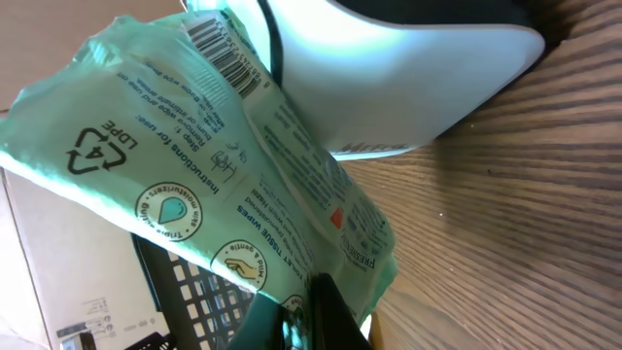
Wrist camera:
**Question:** Where along the depth axis is pixel (438, 311), counting from the camera? Give it in inches.
**Answer:** 6.3 in

**Question:** For this image, determine the depth of the barcode at (225, 53). Give it in inches.
**Answer:** 3.1 in

**Question:** Say how far pixel (200, 231) is from the barcode at (225, 53). Give it in inches.
**Answer:** 1.7 in

**Question:** Need depth of pixel (187, 127) from the camera. Give it in inches.
**Answer:** 2.8 in

**Question:** What's the distance to pixel (313, 298) from the camera position? Give it in inches.
**Answer:** 3.2 in

**Question:** Determine whether pixel (200, 231) is located at a distance greater than 4 in from the camera. Reply YES or NO.
**Answer:** NO

**Question:** At what distance from the camera does pixel (567, 167) appear? Give it in inches.
**Answer:** 3.1 in

**Question:** Please give distance of pixel (313, 298) from pixel (595, 119). Give it in inches.
**Answer:** 3.1 in

